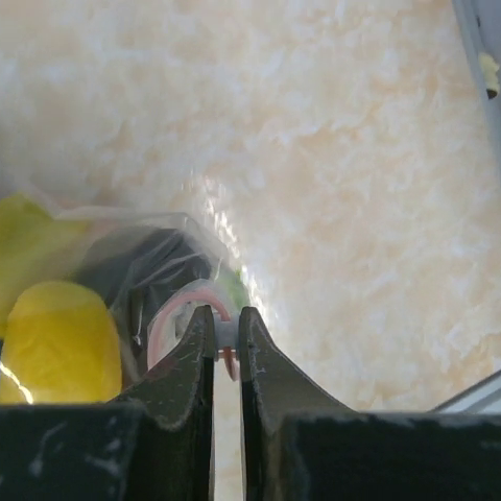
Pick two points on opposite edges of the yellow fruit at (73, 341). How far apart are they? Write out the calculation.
Actual size ~ 4.2 cm
Endpoints: (4, 342), (118, 341)
Size in the image = sqrt((118 - 4)**2 + (342 - 341)**2) = 114 px
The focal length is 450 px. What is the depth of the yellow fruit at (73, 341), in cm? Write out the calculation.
Depth = focal length * actual size / size in the image = 450 * 4.2 / 114 = 16.6 cm
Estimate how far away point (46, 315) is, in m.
0.174
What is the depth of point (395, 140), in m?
0.360
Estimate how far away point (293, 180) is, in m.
0.340
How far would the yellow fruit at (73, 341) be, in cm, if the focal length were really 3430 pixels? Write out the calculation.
Depth = focal length * actual size / size in the image = 3430 * 4.2 / 114 = 126.4 cm
